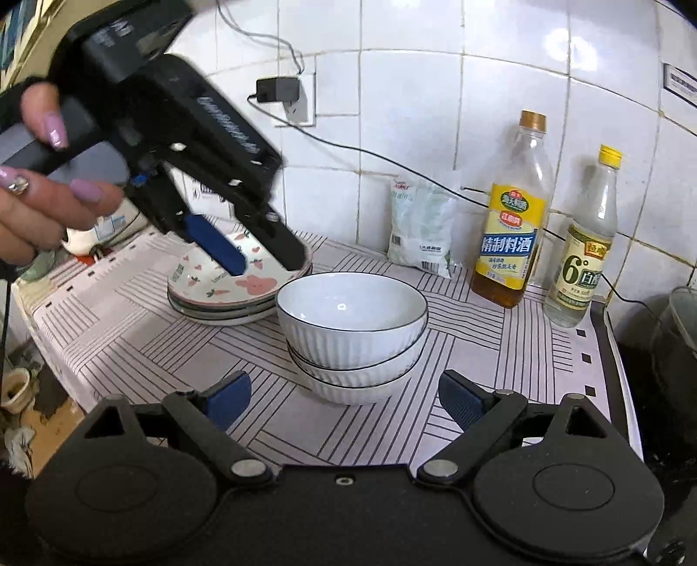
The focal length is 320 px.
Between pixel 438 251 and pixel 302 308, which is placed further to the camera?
pixel 438 251

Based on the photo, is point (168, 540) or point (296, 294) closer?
point (168, 540)

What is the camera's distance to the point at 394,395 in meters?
0.301

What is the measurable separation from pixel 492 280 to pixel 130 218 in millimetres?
748

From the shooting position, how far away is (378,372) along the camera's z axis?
0.228 metres

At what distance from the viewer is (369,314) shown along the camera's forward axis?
11.73 inches

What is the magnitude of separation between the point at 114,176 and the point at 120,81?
58mm

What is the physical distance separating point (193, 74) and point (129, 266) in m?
0.523

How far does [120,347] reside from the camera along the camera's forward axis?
334 millimetres

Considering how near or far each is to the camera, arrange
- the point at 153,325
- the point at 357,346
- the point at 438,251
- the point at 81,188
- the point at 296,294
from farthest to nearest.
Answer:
the point at 438,251 → the point at 153,325 → the point at 296,294 → the point at 357,346 → the point at 81,188

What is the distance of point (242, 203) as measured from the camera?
14.0cm

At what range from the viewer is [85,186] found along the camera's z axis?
117 millimetres

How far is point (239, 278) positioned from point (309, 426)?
257 mm

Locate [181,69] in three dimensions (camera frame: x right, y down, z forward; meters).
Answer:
(-0.071, -0.102, 0.100)

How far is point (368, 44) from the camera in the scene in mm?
372

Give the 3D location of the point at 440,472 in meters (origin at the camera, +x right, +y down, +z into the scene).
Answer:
(0.019, 0.034, 0.053)

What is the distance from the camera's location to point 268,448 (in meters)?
0.249

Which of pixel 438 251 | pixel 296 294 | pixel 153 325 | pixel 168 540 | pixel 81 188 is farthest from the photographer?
pixel 438 251

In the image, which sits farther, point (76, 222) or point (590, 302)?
point (590, 302)

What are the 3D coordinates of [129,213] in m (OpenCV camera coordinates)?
(-0.488, -0.197, 0.594)

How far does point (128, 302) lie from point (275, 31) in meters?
0.528

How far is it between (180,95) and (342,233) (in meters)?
0.488

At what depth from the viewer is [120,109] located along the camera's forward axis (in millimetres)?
105
